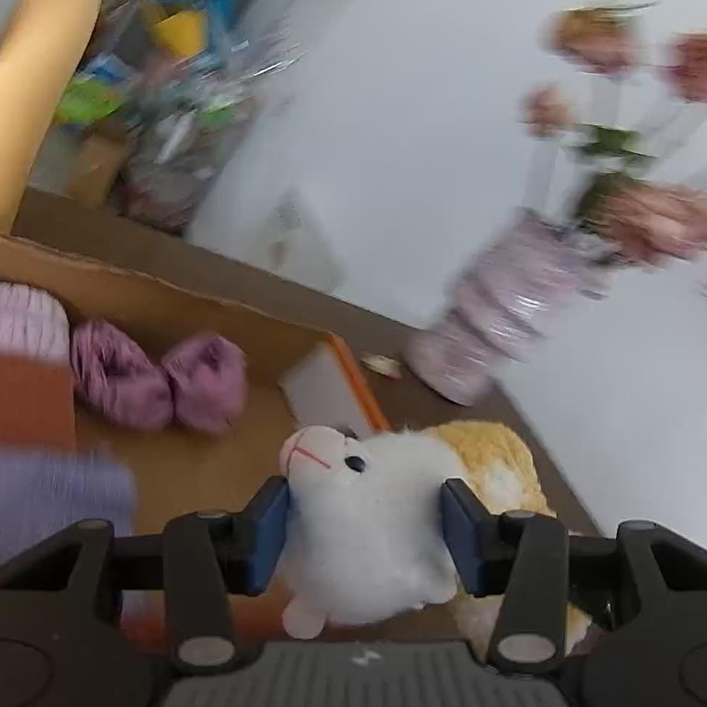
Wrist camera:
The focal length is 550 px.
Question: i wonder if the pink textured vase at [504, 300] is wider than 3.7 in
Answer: Yes.

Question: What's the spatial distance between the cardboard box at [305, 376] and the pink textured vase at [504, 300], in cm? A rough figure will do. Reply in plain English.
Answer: The distance of the cardboard box at [305, 376] from the pink textured vase at [504, 300] is about 27 cm.

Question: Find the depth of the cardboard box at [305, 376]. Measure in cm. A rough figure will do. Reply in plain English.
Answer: Along the camera's viewing axis, the cardboard box at [305, 376] is 45 cm out.

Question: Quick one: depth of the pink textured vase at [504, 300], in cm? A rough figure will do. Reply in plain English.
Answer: The depth of the pink textured vase at [504, 300] is 60 cm.

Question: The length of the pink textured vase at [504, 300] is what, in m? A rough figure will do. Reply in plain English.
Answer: Lengthwise, the pink textured vase at [504, 300] comes in at around 0.25 m.

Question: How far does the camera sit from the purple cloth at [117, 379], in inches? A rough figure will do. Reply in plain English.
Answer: From the viewpoint of this photo, the purple cloth at [117, 379] is 12 in away.

